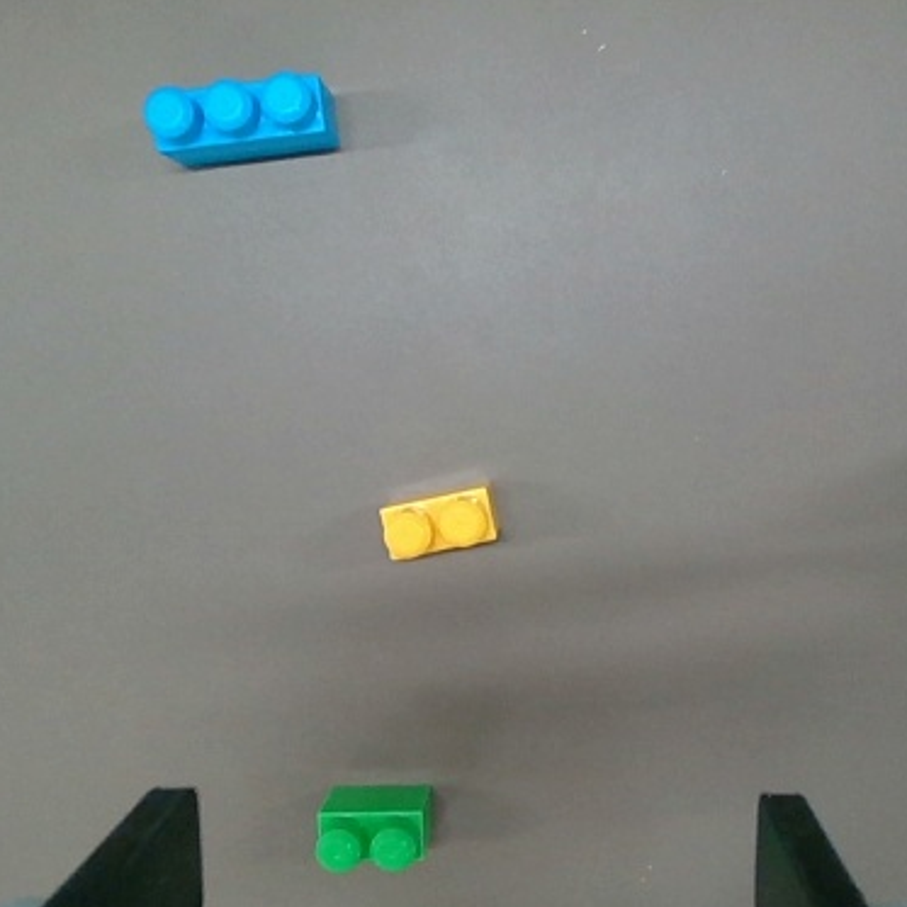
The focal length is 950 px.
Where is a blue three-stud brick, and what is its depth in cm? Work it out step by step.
Pixel: (229, 120)
Opposite edges: (148, 130), (334, 110)
Size in the image = √((334 − 148)² + (130 − 110)²) = 187 px
Actual size ≈ 9.9 cm
Depth = focal length × actual size ÷ size in the image = 950 × 9.9 ÷ 187 = 50.3 cm
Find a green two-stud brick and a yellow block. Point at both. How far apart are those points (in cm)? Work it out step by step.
Green two-stud brick: at (380, 825), depth ≈ 56.3 cm
Yellow block: at (446, 521), depth ≈ 53.7 cm
Gap across the image ≈ 18.9 cm
Depth gap = 56.3 − 53.7 = 2.6 cm
Distance = √(gap across the image² + depth gap²) = √(18.9² + 2.6²) = 19.1 cm
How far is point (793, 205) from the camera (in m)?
0.558
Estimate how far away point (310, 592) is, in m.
0.583
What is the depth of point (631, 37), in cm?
54.6
